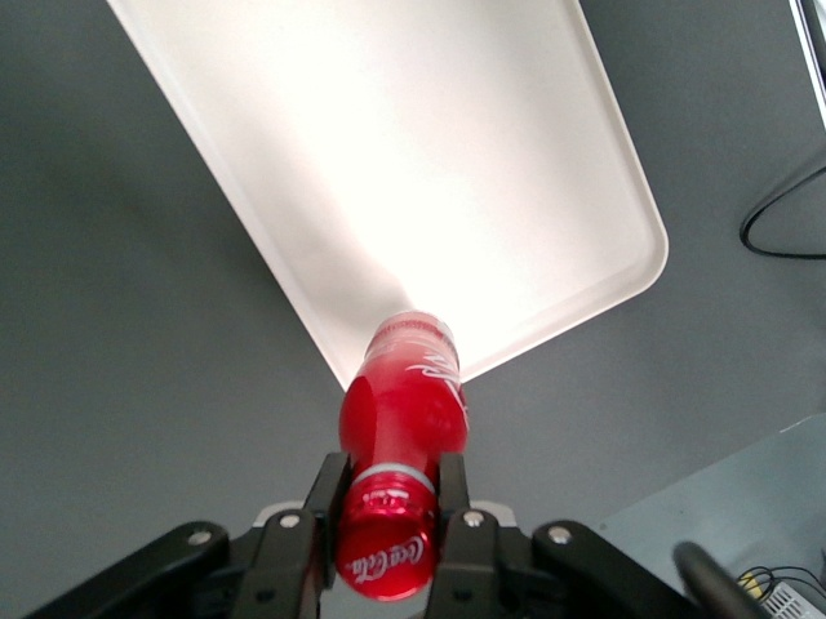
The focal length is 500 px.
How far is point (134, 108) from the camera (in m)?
0.322
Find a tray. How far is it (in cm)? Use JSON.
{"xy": [387, 155], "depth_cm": 34.3}
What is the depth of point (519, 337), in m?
0.388
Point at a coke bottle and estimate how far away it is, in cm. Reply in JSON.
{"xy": [400, 413], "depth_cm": 16.0}
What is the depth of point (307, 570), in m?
0.093
